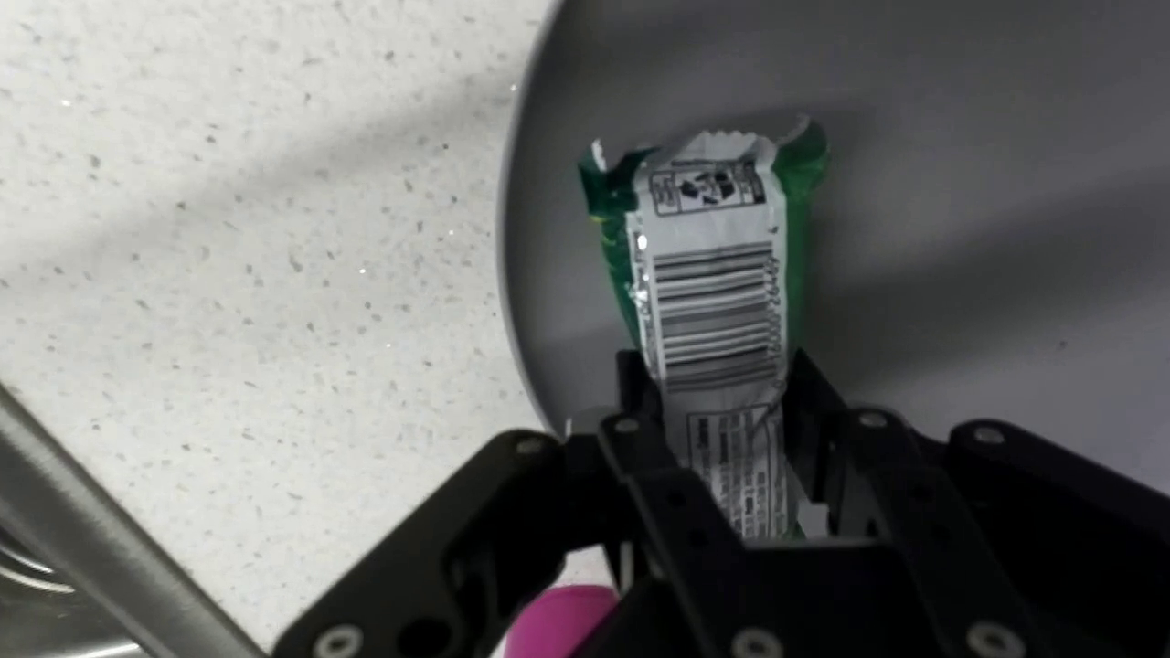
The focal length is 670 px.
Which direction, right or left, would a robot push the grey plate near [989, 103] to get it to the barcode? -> left
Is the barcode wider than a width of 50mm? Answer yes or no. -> no
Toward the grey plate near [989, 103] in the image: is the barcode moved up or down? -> up
